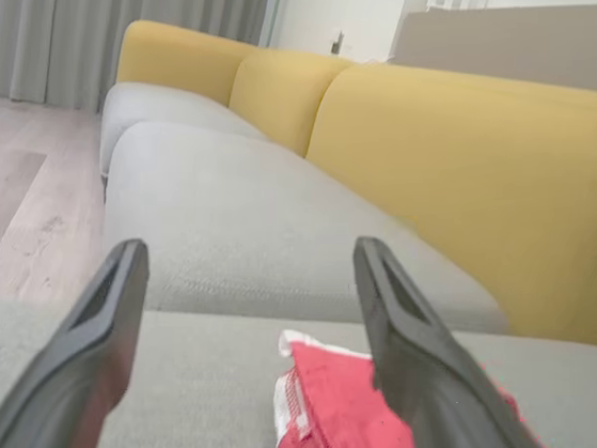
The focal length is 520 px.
the yellow backrest at [503, 170] distance to camera - 0.9 metres.
farther target (point [206, 27], point [73, 219]) - Point [206, 27].
est. distance the yellow backrest at [503, 170] to point [324, 88] - 0.9 metres.
depth reading for point [209, 258] - 0.7 metres.
depth separation point [324, 88] to point [109, 72] - 1.6 metres.
